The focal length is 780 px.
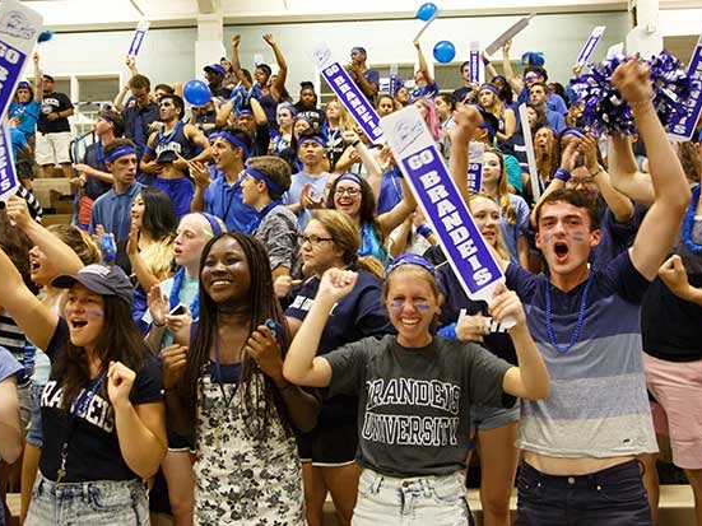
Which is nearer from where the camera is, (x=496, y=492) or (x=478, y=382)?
(x=478, y=382)

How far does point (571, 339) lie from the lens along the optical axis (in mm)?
2502

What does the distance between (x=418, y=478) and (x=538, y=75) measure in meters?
7.39

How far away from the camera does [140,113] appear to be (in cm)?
907

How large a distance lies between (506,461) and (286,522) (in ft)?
3.31

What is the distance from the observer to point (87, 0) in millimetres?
15748

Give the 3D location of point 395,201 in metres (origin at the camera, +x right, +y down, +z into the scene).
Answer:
(0.32, -0.43, 5.56)

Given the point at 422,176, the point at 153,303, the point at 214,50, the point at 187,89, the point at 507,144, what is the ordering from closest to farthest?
1. the point at 422,176
2. the point at 153,303
3. the point at 507,144
4. the point at 187,89
5. the point at 214,50

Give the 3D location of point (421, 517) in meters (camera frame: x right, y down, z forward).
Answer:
(0.21, 0.78, 2.40)

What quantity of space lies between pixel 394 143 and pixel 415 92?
8093 millimetres

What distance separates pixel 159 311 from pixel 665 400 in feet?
6.48

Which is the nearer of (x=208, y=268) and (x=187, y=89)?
(x=208, y=268)

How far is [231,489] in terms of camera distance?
2592 mm

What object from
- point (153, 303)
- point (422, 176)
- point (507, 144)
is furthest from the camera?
point (507, 144)

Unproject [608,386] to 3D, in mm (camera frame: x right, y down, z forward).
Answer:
(800, 384, 2441)

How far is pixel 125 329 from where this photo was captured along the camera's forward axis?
2.65m

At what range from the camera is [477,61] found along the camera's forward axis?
9984 millimetres

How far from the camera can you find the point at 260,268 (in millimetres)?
2769

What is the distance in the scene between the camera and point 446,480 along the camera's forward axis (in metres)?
2.47

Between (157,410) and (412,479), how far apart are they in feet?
2.83

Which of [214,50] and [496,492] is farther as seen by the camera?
[214,50]

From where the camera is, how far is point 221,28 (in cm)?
1550

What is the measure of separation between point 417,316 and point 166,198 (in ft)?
8.01
